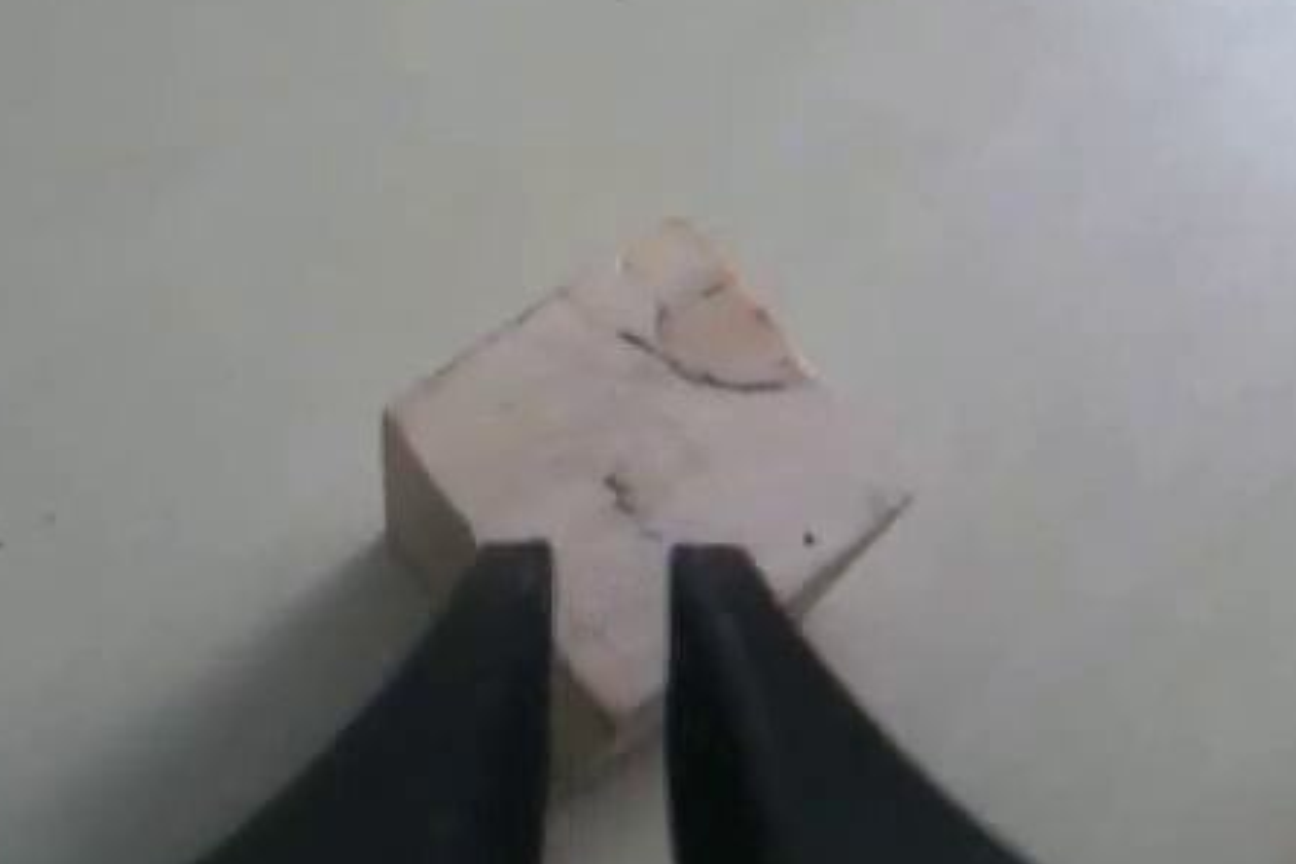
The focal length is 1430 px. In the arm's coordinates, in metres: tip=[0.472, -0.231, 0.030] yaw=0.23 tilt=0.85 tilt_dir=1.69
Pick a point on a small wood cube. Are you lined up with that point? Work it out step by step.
Small wood cube: pixel (637, 418)
Going straight down, the gripper lands at: (624, 662)
Gap right in the image ≈ 0.002 m
Gap up in the image ≈ 0.022 m
Image right, in the arm's axes = (cos(yaw), sin(yaw)) = (cos(0.23), sin(0.23)) = (0.974, 0.228)
Image up, in the arm's axes = (-sin(yaw), cos(yaw)) = (-0.228, 0.974)
Move = gap right × image right + gap up × image up = 0.002 × (0.974, 0.228) + 0.022 × (-0.228, 0.974) = (-0.003, 0.022) m
New position = tip + move = (0.472, -0.231) + (-0.003, 0.022) = (0.469, -0.209) m
Distance to move = √((-0.003)² + 0.022²) = 0.022 m
Lined up (within 0.02 m)? 0.022 ≥ 0.02, so no
